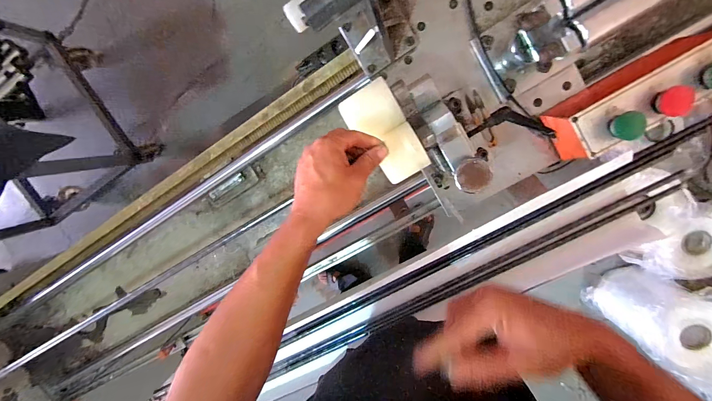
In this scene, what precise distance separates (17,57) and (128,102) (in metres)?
0.83

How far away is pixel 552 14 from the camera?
37.6 cm

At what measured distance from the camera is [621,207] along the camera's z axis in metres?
0.55

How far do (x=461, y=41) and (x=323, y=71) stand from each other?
283 mm

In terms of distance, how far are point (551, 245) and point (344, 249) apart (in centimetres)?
43.7

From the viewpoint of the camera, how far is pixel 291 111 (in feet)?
2.53

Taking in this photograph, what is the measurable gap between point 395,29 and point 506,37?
18.3cm

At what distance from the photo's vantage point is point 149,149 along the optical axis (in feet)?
4.86

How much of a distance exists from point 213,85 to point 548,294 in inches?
76.91

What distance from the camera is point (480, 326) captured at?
27.3 cm

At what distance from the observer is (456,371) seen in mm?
262

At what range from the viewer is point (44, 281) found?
0.88 metres

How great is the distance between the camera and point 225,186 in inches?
28.58

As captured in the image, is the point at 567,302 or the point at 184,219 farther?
the point at 567,302

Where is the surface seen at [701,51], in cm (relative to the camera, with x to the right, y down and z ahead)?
(46.0, -19.9, 40.5)

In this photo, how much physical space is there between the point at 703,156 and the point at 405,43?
134.4 cm

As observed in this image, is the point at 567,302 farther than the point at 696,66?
Yes

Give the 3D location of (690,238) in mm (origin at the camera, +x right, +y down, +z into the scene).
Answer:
(1206, 135, 1097)

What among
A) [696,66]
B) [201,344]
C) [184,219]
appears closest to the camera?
[201,344]

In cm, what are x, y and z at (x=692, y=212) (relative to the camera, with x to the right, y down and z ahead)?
(113.3, 4.2, 102.6)

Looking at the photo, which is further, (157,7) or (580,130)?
(157,7)

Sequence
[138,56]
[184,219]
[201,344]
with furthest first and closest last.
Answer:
[138,56] > [184,219] > [201,344]

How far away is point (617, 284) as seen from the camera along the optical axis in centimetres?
126.6
